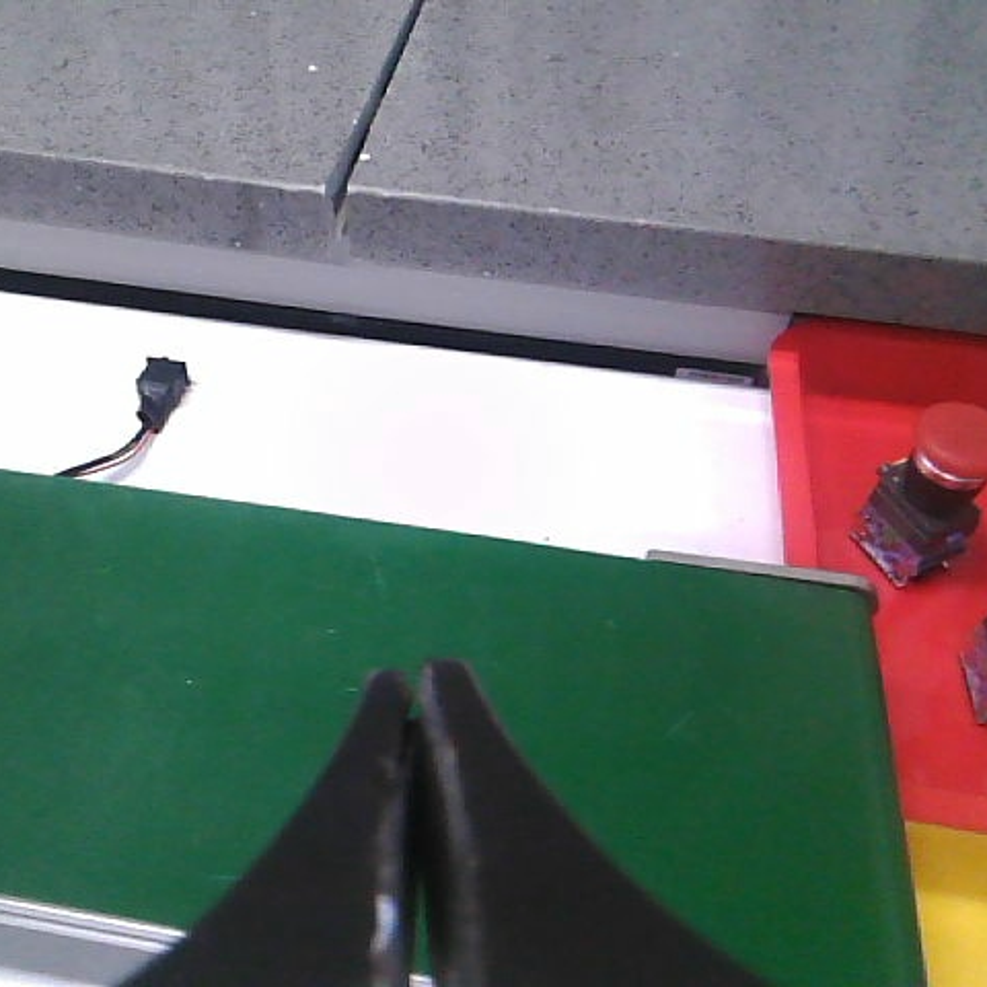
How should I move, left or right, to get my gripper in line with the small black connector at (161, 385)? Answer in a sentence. Compared with the jaws, the small black connector at (161, 385) is off to the left.
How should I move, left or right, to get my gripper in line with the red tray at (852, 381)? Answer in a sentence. Compared with the jaws, the red tray at (852, 381) is off to the right.
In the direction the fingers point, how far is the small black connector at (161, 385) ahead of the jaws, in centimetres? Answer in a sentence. The gripper's remaining advance to be level with the small black connector at (161, 385) is 38.0 centimetres.
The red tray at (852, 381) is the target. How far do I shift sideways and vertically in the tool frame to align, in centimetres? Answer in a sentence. In the tool frame, pointing the fingers straight at the red tray at (852, 381) calls for a shift of 21.0 centimetres to the right and 6.3 centimetres down.
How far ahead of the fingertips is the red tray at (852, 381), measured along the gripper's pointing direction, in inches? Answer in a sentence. Along where the gripper points, the separation between its tips and the red tray at (852, 381) is 15.1 inches.
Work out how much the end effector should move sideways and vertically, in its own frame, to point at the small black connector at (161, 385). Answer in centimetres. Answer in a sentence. The sideways and vertical offset from the gripper's axis to the small black connector at (161, 385) is 12.7 centimetres to the left and 6.4 centimetres down.
